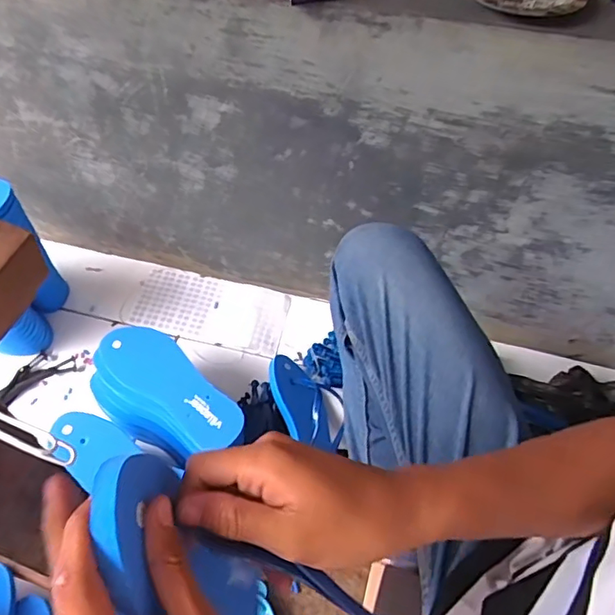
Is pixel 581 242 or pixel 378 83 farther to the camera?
pixel 581 242

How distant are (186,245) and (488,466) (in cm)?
67.1

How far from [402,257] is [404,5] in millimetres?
249

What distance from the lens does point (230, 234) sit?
2.741 ft

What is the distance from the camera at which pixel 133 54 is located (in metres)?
0.60

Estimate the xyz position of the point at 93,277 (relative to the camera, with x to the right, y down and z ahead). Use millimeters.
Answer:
(-401, -56, 921)

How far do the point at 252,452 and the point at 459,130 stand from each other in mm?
463

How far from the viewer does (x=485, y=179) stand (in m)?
0.64

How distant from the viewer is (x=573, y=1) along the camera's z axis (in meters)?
0.49

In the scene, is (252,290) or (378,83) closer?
(378,83)

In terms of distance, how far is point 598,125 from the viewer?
1.819ft

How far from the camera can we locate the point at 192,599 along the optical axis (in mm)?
246

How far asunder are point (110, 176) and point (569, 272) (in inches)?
27.26

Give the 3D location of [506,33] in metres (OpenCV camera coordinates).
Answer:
(0.190, -0.264, 0.494)

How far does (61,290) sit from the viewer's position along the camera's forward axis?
88.9 centimetres

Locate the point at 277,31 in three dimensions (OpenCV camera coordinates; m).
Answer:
(-0.034, -0.302, 0.537)

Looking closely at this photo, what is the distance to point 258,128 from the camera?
2.121ft

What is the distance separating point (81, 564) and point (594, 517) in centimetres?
31.9

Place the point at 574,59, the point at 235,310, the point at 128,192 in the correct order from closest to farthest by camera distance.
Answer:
1. the point at 574,59
2. the point at 128,192
3. the point at 235,310

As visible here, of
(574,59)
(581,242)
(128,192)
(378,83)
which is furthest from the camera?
(128,192)

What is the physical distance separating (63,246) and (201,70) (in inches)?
20.50

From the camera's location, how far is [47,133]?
2.395ft

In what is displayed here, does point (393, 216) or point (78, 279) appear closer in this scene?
point (393, 216)
